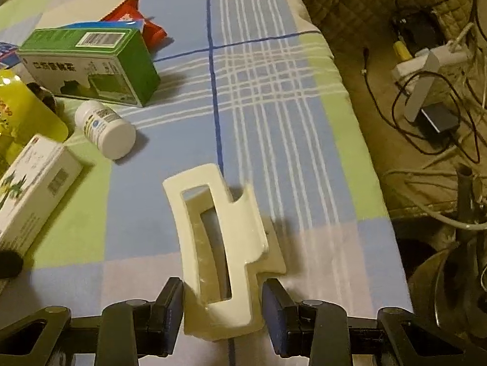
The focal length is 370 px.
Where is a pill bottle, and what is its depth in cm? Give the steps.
Position in the image: (110, 133)
Edge pixels: (91, 141), (118, 114)
Span in pixels = sqrt((118 - 91)^2 + (141 - 114)^2) = 38 px
Physical span: about 2.5 cm
Distance from the camera = focal length * physical span / span in pixels = 370 * 2.5 / 38 = 24.3 cm
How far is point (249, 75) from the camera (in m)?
0.266
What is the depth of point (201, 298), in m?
0.143
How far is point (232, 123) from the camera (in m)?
0.247
